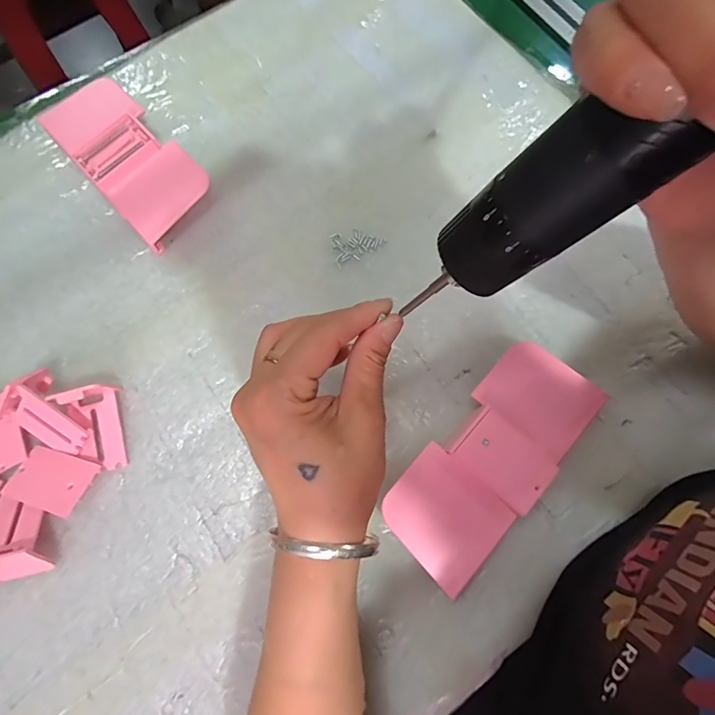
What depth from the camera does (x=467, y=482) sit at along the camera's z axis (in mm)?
277

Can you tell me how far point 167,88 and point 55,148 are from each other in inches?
4.52

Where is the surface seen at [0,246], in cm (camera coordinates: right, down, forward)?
(-29.9, -9.3, 36.3)

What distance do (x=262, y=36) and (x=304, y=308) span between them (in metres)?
0.289

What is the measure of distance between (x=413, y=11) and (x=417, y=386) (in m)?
0.372

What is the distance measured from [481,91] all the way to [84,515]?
466 millimetres

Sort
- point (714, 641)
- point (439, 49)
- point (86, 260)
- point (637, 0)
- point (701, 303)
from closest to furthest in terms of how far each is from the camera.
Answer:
1. point (637, 0)
2. point (714, 641)
3. point (701, 303)
4. point (86, 260)
5. point (439, 49)

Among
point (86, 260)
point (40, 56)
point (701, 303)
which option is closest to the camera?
point (701, 303)

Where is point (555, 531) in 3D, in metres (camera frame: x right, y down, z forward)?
(0.131, 0.116, 0.287)

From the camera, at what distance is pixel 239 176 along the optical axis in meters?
0.371

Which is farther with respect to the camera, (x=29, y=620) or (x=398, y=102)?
(x=398, y=102)

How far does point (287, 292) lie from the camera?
34.1 cm

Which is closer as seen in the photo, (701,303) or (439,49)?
(701,303)

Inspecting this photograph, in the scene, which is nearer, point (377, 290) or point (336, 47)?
point (377, 290)

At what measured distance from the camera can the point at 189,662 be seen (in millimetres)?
270

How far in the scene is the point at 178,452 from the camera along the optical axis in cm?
30.8

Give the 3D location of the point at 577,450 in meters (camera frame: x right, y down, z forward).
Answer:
(0.155, 0.065, 0.306)

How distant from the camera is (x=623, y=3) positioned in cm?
10.2

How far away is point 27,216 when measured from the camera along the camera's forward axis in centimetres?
36.7

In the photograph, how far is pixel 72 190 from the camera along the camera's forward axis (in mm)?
371

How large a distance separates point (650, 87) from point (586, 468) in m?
0.264

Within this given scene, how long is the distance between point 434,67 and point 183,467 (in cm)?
40.8

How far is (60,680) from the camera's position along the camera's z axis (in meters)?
0.267
